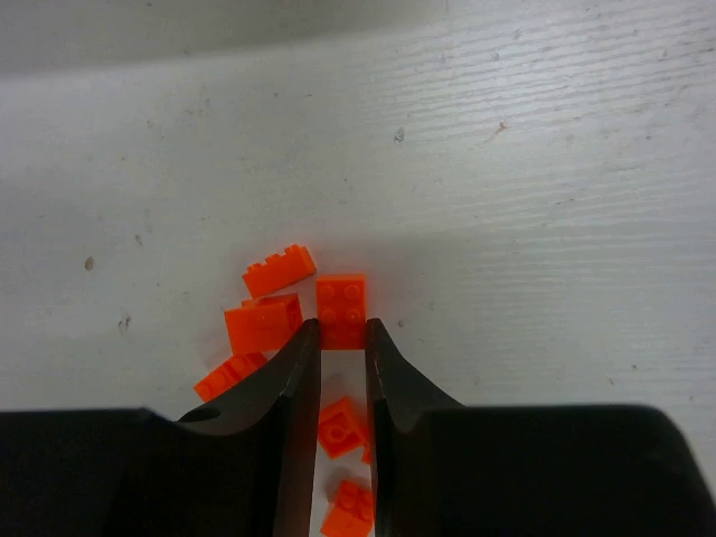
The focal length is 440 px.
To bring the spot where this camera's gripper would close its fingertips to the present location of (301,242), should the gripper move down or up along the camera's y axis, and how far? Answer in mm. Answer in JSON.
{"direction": "up", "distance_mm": 30}

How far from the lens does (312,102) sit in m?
0.148

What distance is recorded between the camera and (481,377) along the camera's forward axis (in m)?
0.156

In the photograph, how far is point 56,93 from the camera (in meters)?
0.162

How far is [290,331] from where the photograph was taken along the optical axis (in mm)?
149

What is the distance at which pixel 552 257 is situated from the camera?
0.476 feet

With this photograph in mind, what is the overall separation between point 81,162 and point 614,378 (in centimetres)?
20.8

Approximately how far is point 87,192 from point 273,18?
0.095 metres

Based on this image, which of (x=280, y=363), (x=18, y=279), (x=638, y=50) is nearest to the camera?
(x=280, y=363)

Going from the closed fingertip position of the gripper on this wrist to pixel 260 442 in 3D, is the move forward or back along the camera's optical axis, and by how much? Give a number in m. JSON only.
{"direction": "back", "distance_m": 0.093}

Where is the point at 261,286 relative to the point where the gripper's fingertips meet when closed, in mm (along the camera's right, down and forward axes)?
(-30, -14, 6)

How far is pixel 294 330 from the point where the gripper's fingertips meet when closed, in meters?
0.017

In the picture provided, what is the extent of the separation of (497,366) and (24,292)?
0.622ft

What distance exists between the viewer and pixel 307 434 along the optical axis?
0.326ft

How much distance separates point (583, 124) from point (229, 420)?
0.433 feet

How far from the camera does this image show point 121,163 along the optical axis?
16.3 centimetres

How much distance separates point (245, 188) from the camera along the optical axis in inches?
6.19

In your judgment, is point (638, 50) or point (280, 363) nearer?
point (280, 363)

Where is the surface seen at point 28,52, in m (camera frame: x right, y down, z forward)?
(-0.122, -0.081, 0.161)

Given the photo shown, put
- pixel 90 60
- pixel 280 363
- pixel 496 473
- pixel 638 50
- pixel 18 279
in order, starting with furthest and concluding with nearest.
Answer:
1. pixel 18 279
2. pixel 90 60
3. pixel 638 50
4. pixel 280 363
5. pixel 496 473

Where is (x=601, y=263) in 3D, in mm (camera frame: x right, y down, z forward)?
(79, -3, 143)

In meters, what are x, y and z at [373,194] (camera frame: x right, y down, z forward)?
(0.004, -0.026, 0.151)

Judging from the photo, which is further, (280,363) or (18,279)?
(18,279)

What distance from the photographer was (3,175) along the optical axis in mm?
172

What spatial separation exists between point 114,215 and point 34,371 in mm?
81

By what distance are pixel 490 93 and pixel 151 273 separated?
13.8cm

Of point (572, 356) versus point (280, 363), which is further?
point (572, 356)
